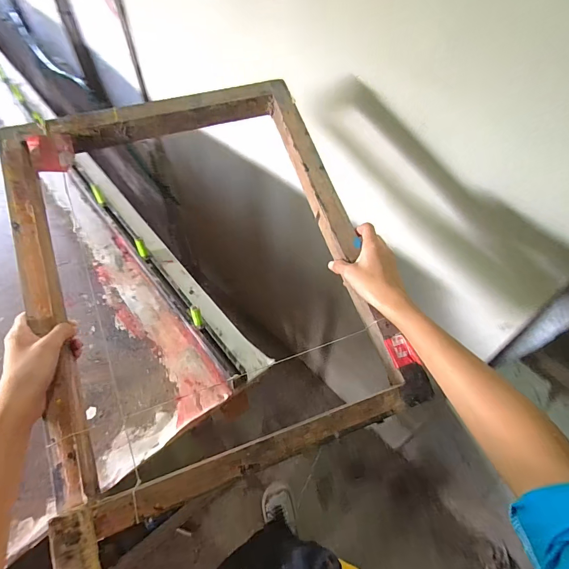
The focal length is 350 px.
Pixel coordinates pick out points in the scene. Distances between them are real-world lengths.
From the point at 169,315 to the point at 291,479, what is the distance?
0.838 meters

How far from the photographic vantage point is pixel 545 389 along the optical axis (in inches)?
51.40

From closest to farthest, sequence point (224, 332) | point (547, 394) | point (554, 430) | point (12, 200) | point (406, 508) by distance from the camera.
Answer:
point (554, 430), point (12, 200), point (224, 332), point (406, 508), point (547, 394)

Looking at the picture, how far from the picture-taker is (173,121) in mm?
528

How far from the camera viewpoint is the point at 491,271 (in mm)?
629

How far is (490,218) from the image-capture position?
1.886 feet

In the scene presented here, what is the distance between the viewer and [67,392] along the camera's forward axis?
364mm

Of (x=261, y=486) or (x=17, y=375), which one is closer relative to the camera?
(x=17, y=375)

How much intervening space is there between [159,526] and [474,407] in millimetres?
1149

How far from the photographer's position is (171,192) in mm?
1476

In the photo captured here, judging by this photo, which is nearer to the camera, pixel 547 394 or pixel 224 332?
pixel 224 332

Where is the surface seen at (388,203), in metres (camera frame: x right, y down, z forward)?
(0.213, -0.166, 0.731)

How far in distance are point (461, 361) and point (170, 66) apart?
1128mm

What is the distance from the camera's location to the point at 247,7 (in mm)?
844

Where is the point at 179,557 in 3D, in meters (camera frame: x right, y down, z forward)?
(-0.331, 0.863, 1.079)

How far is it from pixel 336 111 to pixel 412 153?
0.561 ft

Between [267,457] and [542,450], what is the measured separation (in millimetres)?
246

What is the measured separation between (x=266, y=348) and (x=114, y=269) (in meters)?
0.982

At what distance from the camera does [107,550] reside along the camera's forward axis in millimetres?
1017

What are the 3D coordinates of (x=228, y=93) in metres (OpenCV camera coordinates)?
(-0.084, -0.285, 0.535)

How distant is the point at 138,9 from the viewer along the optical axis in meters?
0.971

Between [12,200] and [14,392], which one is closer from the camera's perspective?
[14,392]

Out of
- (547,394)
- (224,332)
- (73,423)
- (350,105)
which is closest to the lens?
(73,423)
